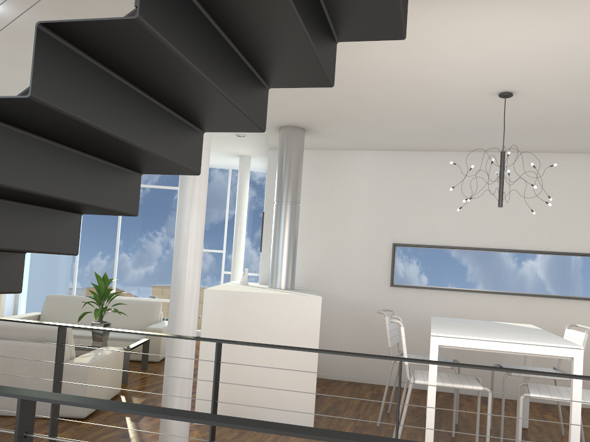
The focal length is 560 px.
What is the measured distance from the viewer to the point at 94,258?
7.87m

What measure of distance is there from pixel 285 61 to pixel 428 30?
3.99 ft

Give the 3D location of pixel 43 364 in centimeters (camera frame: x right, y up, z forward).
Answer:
(-153, -87, 337)

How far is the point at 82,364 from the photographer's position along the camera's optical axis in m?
3.38

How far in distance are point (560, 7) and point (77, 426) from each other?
3312 millimetres

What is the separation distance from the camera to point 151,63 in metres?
1.44

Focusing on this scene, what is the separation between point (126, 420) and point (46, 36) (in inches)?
108

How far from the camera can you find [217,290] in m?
3.51

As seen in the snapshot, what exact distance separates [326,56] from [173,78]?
57cm

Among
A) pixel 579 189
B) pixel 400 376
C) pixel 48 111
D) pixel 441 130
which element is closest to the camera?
pixel 48 111

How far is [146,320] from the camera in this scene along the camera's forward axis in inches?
237

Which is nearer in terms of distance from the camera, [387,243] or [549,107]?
[549,107]

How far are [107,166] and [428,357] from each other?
2790mm

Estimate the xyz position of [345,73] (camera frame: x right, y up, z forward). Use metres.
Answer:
(0.30, 0.89, 3.39)

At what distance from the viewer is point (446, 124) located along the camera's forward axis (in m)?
4.32

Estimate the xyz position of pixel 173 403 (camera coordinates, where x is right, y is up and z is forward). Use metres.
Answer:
(-0.61, -0.91, 2.75)

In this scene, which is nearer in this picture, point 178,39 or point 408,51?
point 178,39

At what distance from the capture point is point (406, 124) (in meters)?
4.40

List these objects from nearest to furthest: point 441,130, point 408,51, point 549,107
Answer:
1. point 408,51
2. point 549,107
3. point 441,130

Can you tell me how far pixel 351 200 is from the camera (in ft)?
17.6

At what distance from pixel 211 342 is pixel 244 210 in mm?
3608

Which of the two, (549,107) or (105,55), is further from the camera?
(549,107)

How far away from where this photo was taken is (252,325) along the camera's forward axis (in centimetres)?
350
